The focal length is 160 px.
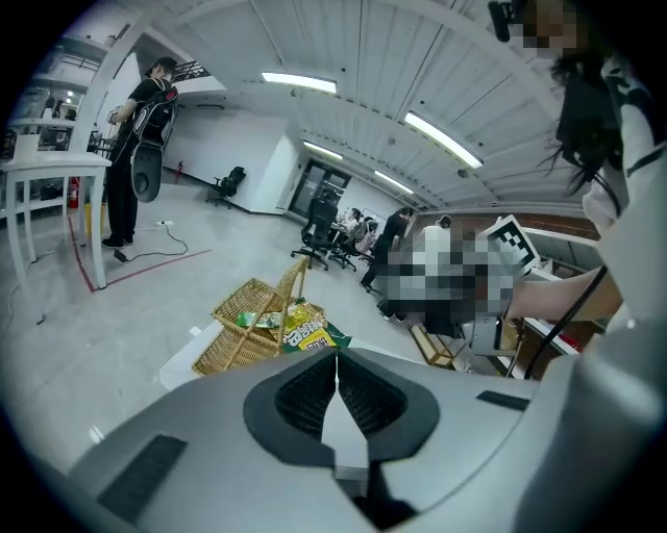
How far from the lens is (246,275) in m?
1.465

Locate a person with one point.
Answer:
(121, 193)

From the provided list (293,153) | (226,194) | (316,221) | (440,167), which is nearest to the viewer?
(316,221)

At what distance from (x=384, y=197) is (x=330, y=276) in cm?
363.1

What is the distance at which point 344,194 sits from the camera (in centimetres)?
472.5

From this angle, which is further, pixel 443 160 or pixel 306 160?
pixel 306 160

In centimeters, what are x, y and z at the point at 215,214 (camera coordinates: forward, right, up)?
(254.7, -236.3, 106.9)

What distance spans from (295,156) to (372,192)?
274.1cm

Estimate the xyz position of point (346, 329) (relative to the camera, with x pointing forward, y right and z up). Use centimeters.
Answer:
(147.2, 10.4, -58.9)

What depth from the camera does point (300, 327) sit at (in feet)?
0.914

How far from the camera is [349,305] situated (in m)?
1.920

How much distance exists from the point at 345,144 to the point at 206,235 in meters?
4.101

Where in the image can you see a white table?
(53, 167)

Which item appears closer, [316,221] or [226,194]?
[316,221]

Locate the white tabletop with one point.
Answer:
[183,366]

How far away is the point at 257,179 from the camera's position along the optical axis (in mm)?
3526

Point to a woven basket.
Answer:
(244, 327)

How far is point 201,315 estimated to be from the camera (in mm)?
815

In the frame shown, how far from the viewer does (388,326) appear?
186.2 centimetres

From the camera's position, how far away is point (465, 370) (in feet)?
3.966

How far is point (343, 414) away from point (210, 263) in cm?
163.6
